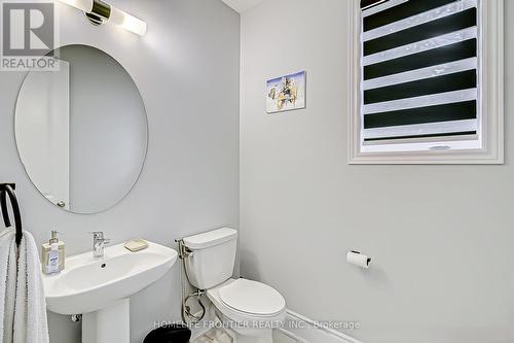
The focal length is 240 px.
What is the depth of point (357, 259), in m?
1.495
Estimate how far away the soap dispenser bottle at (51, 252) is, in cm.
108.0
